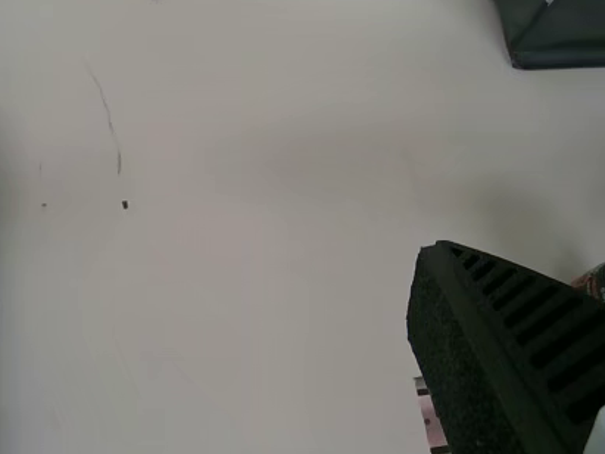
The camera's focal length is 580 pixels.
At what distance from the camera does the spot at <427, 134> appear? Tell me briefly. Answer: The distance between the lens and the spot at <427, 134> is 49.7 cm.
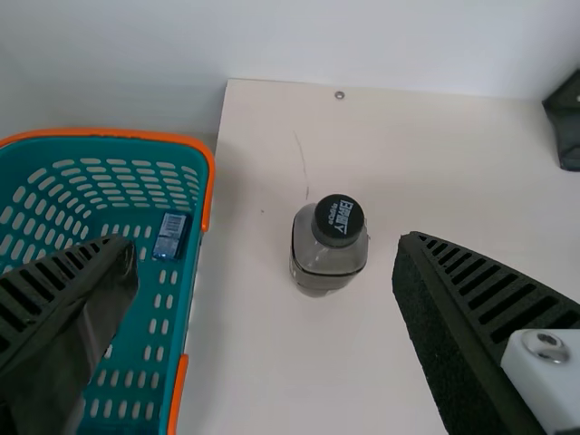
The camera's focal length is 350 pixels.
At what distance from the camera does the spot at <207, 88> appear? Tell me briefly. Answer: The distance between the lens and the spot at <207, 88> is 55.4 cm.
